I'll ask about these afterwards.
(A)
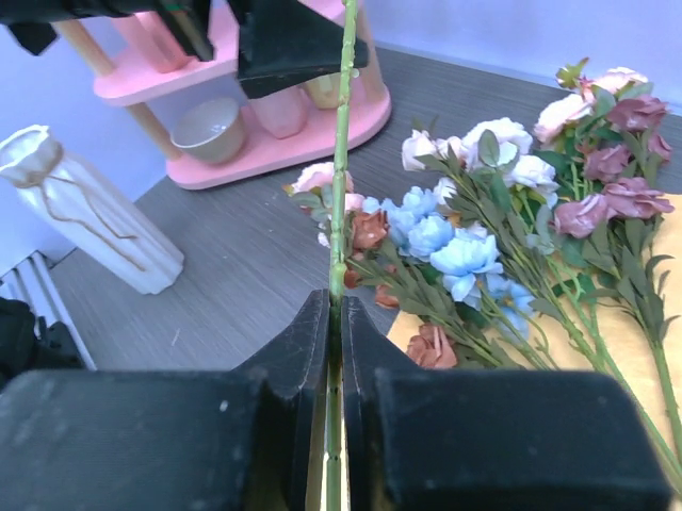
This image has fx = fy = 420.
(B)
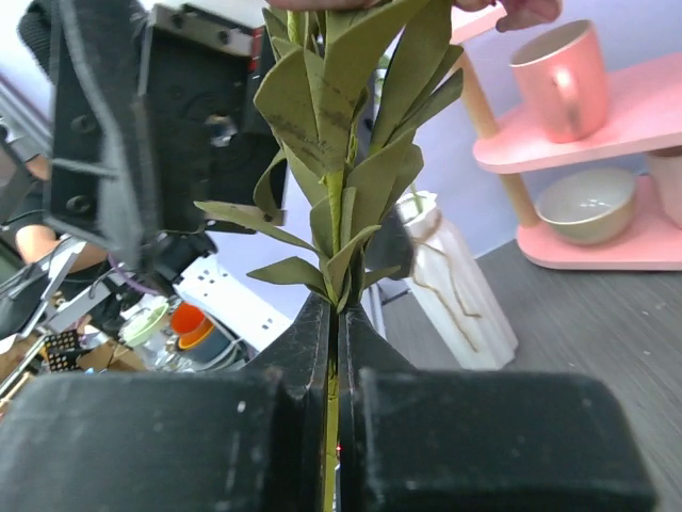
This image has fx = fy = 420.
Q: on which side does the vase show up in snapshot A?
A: left
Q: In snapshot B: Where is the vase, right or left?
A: right
